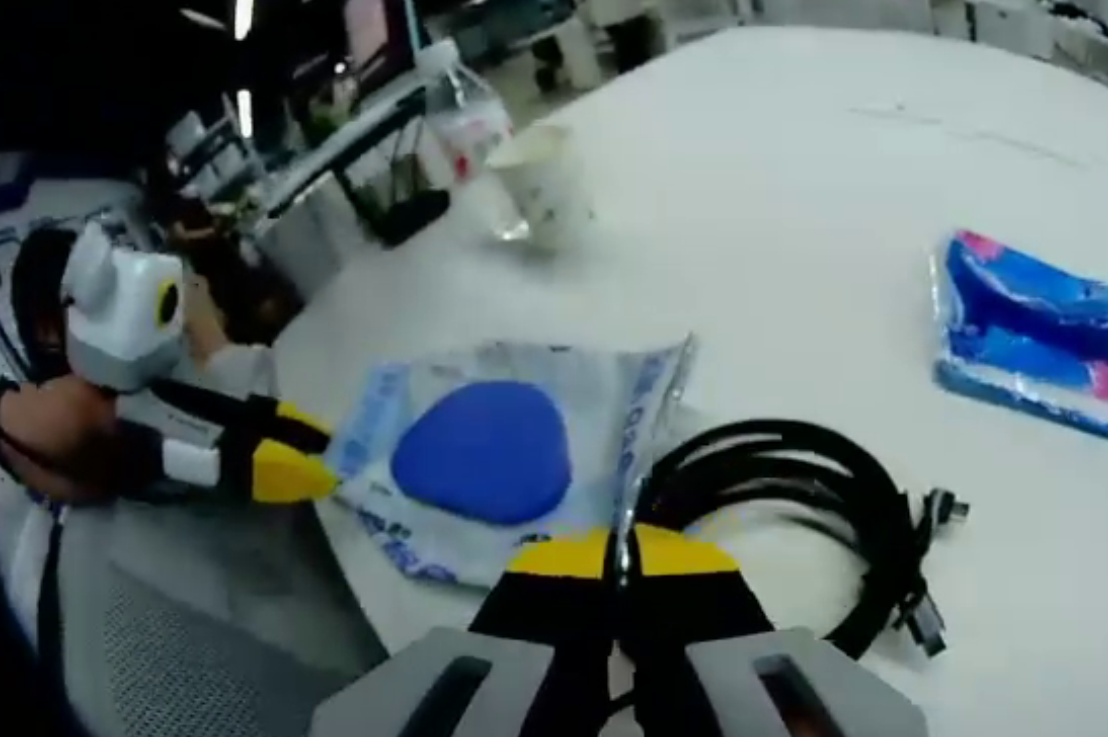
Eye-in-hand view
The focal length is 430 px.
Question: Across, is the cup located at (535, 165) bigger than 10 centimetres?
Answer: No.

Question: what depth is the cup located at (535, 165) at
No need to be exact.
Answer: 25 centimetres.

